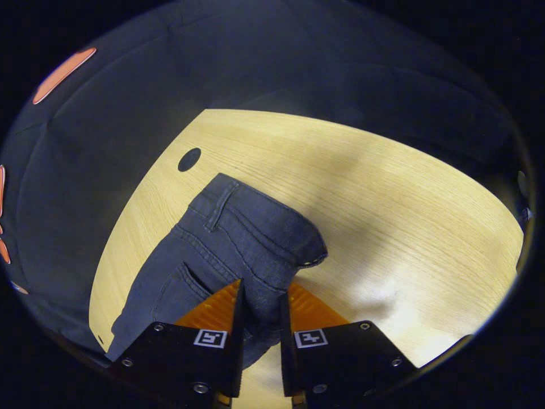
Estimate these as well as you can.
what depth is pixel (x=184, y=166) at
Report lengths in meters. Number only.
0.312

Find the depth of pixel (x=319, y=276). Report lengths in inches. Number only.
5.9

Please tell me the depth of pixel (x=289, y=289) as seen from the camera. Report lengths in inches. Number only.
4.8

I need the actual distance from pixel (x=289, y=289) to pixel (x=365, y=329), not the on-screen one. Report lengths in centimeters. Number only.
7.0

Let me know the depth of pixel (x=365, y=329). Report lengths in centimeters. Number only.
5.9

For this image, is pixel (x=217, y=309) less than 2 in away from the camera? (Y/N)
N

